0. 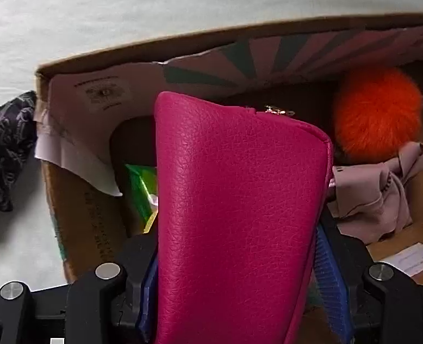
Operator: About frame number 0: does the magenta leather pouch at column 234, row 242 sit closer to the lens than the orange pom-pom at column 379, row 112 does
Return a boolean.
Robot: true
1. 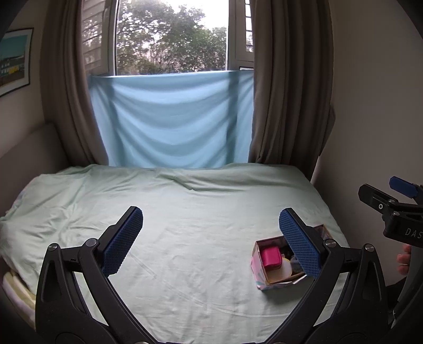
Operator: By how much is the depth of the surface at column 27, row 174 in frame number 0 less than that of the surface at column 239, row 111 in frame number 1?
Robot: 33.7 in
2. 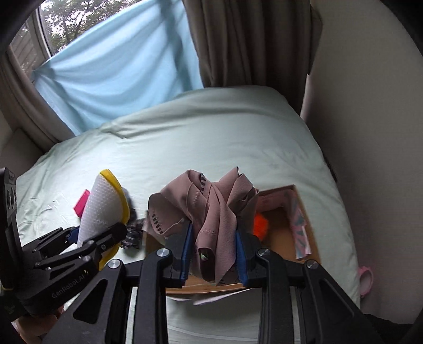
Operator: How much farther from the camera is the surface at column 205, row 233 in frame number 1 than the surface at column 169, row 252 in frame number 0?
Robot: 22.0 in
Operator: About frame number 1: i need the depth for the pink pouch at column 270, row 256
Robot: around 18.1 in
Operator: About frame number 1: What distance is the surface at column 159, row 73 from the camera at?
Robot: around 38.1 in
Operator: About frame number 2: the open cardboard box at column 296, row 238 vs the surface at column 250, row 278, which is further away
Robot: the open cardboard box at column 296, row 238
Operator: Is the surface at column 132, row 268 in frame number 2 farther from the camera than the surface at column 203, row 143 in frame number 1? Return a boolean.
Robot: false
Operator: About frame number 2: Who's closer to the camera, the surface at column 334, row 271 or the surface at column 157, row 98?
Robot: the surface at column 334, row 271
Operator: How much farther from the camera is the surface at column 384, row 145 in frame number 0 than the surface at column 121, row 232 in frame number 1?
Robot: 4.7 in
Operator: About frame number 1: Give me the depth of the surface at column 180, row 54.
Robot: around 36.0 in
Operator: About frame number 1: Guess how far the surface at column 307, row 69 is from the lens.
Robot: around 30.0 in
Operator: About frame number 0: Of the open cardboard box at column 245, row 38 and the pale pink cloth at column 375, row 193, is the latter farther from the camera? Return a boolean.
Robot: true
